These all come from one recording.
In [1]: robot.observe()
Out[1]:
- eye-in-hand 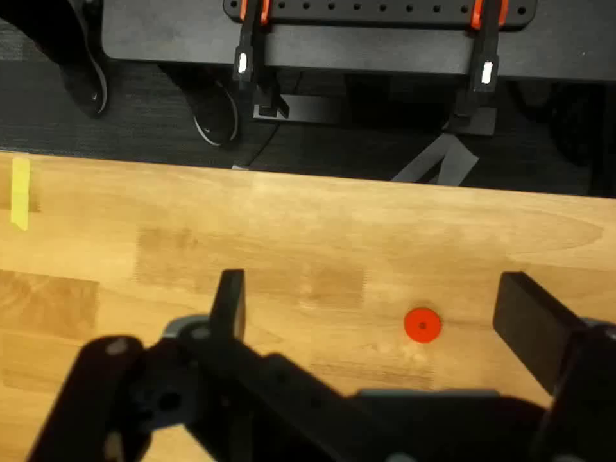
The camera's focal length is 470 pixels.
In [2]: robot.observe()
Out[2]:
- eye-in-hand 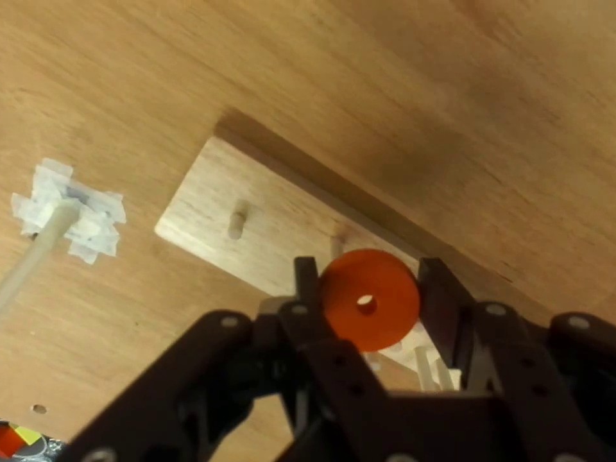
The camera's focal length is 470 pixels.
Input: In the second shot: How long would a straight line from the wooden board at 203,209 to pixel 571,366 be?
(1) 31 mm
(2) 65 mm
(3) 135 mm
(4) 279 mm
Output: 3
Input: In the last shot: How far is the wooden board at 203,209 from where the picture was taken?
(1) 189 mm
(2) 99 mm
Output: 1
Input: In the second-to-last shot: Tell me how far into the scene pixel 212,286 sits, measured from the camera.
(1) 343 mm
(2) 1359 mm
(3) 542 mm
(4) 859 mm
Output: 3
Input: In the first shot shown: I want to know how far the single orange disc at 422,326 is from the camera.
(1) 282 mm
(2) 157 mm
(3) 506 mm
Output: 3
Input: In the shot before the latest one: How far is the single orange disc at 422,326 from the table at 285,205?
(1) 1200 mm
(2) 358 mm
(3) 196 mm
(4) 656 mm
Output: 3
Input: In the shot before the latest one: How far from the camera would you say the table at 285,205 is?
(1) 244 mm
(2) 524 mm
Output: 2
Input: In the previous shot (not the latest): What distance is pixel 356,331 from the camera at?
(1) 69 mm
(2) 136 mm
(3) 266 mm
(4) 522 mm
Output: 4
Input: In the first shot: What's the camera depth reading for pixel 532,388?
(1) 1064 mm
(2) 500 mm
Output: 2
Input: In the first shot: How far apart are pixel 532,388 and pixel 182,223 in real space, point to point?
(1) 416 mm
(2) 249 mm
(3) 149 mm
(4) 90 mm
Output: 1
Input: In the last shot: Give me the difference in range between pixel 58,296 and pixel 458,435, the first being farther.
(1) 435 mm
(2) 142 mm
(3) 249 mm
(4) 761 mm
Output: 2
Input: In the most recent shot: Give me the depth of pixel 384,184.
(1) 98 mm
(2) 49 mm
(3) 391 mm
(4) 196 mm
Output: 4
